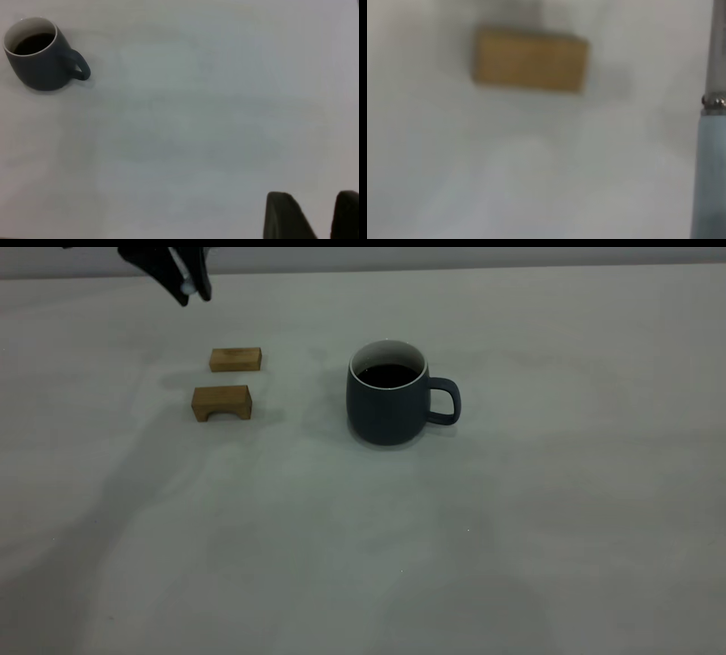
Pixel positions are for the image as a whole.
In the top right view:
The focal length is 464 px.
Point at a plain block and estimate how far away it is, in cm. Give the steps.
Location: (530, 58)
Edges: (474, 53), (587, 64)
Span in pixels = √((587 − 474)² + (64 − 53)²) = 114 px
True span ≈ 6.3 cm
Distance from the camera = focal length × true span ÷ span in pixels = 464 × 6.3 ÷ 114 = 25.6 cm
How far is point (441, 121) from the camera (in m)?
0.286
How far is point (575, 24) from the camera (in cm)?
27.7
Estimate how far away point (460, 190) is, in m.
0.304
